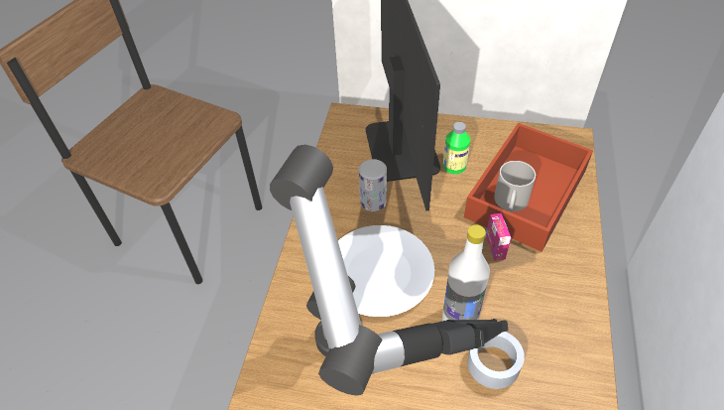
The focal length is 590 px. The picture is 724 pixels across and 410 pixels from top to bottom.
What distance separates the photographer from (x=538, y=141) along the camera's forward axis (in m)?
1.52

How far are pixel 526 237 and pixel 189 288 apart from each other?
1.25 meters

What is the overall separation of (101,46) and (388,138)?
3.183 feet

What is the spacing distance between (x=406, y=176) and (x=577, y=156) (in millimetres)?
436

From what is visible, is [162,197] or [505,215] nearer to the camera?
[505,215]

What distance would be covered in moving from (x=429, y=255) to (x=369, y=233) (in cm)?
15.4

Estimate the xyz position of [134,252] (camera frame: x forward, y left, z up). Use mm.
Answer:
(2188, 844, -177)

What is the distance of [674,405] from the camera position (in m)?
1.51

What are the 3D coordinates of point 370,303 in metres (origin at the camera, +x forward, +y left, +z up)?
(1.264, -0.018, -0.212)

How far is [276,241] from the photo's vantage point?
2200mm

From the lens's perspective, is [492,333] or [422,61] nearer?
[492,333]

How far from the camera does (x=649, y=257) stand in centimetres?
184.1

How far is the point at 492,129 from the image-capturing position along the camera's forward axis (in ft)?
5.32

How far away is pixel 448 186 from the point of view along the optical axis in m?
1.49

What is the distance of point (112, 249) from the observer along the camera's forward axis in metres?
2.20

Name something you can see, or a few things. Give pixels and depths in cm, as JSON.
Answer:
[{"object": "can", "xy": [373, 185], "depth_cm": 136.6}, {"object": "bottle", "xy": [467, 279], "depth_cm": 107.1}, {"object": "mug", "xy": [512, 193], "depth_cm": 136.1}]

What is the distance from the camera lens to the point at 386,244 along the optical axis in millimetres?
1369
